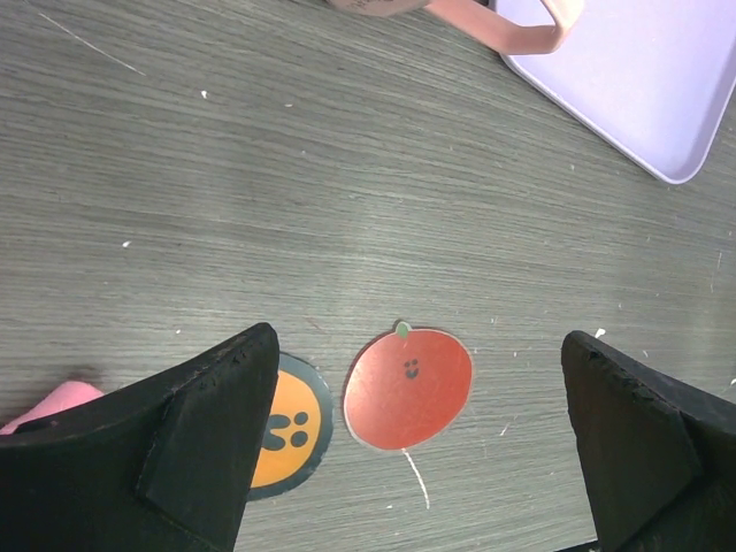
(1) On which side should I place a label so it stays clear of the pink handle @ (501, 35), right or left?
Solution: left
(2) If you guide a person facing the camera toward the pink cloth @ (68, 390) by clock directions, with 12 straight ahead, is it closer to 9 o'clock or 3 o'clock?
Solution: 3 o'clock
